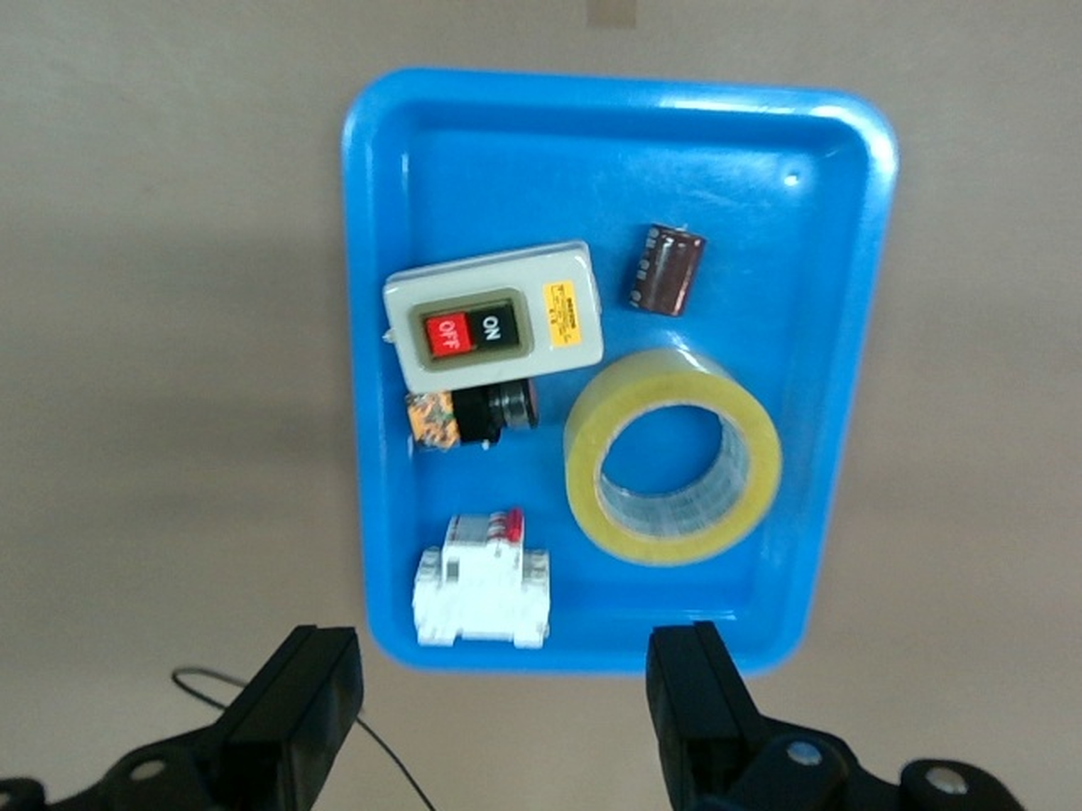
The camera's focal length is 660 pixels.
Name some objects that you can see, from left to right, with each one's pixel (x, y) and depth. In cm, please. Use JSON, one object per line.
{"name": "white circuit breaker", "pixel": [482, 583], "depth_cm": 37.4}
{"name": "brown capacitor", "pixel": [670, 261], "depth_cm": 32.7}
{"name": "yellow tape roll", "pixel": [697, 522], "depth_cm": 36.1}
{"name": "blue plastic tray", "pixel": [790, 191], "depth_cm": 34.0}

